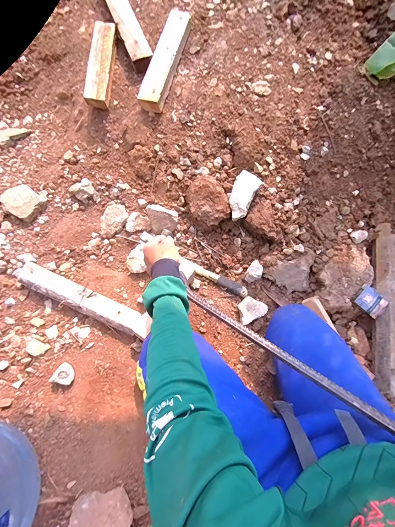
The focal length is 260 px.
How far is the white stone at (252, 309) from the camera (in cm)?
71.5
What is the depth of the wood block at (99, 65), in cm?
71.6
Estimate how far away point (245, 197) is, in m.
0.68
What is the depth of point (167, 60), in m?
0.69
